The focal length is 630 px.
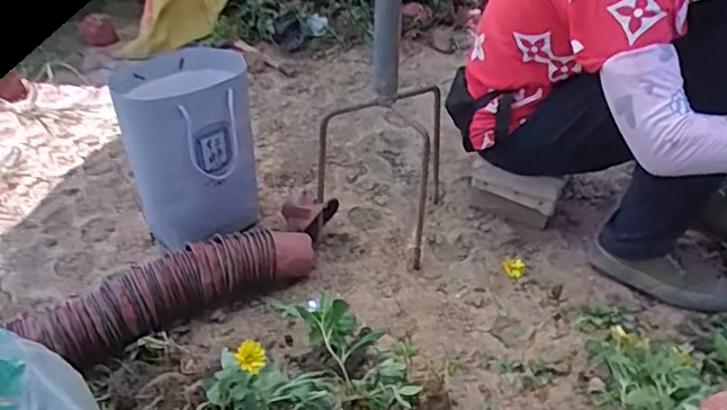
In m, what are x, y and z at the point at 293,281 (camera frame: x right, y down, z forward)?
(-0.125, 0.135, 1.124)

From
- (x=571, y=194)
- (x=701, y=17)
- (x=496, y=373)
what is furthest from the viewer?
(x=571, y=194)

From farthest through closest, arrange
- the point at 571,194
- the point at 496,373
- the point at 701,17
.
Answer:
1. the point at 571,194
2. the point at 701,17
3. the point at 496,373

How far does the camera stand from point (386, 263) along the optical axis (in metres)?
1.195

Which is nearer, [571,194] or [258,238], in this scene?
[258,238]

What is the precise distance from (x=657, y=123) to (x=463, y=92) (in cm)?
43.1

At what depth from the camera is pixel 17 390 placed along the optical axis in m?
0.673

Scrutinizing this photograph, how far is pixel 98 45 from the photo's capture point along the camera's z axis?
6.656 feet

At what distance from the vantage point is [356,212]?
4.290ft

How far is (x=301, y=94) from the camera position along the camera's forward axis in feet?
5.616

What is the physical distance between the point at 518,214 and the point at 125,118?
76.3 centimetres

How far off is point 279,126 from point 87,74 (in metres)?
0.649

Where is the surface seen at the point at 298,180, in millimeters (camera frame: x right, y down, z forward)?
(-144, -54, 1408)

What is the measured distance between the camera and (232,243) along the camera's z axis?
104.4 centimetres

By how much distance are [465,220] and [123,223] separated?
0.689 meters

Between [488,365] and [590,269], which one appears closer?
[488,365]

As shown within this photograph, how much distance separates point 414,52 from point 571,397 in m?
1.169

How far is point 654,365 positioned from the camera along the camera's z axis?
0.826 metres

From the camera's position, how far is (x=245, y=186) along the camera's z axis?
1.131m

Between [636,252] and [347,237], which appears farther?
[347,237]

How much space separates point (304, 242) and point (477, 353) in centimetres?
35.7

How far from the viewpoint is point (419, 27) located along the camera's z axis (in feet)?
6.433

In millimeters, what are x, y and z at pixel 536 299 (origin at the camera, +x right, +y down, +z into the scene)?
(302, 165, 1105)
